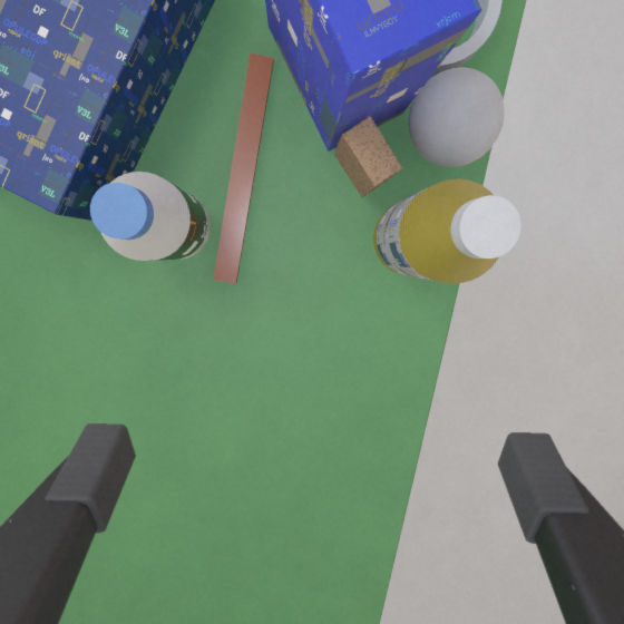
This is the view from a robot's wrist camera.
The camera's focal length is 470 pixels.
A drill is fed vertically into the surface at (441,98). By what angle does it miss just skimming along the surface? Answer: Approximately 54 deg
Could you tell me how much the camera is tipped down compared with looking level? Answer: Approximately 83 deg
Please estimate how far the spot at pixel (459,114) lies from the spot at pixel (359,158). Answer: Approximately 2.8 inches
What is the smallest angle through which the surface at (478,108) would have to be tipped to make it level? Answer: Approximately 9 deg
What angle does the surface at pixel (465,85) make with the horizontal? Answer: Approximately 25 deg
